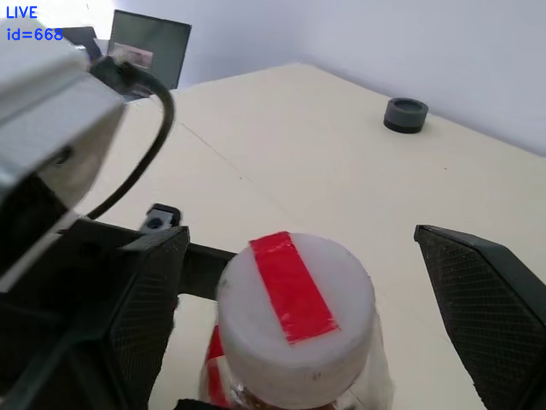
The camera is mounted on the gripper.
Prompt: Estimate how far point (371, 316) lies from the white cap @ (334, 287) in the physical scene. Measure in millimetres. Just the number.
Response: 10

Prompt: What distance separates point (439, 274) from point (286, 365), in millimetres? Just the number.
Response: 50

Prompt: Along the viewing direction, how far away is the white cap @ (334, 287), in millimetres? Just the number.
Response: 76

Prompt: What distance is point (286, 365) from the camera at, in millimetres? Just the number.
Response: 64

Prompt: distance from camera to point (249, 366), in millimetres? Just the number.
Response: 68

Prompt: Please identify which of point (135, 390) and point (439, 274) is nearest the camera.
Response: point (135, 390)

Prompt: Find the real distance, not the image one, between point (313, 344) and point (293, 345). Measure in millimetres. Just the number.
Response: 4

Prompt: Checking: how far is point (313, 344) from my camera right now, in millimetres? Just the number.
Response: 66

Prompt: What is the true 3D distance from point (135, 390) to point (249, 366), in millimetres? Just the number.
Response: 22

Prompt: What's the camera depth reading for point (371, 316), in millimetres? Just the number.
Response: 74

